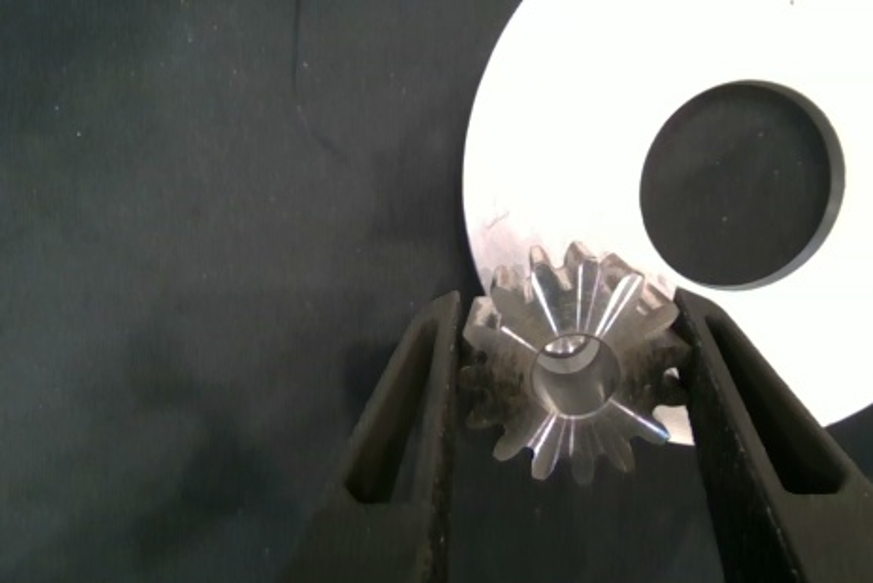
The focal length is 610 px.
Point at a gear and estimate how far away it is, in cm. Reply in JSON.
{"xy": [577, 348], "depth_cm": 10.8}
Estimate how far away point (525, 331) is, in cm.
10.5
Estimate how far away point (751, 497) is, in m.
0.079
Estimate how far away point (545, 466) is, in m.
0.110
